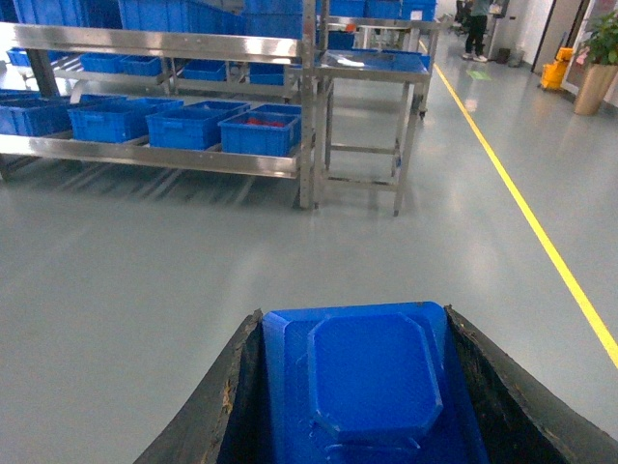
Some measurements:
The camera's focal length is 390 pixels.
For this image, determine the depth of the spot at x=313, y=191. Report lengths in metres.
approx. 2.267 metres
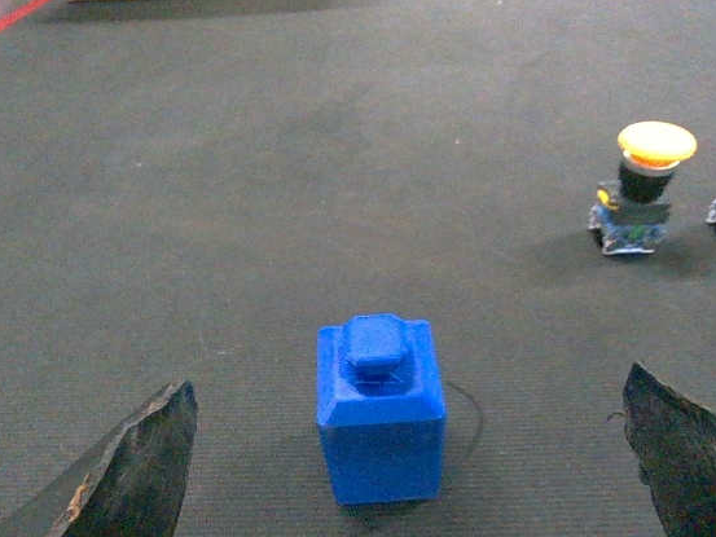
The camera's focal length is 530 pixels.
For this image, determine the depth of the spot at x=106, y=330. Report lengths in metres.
approx. 0.315 metres
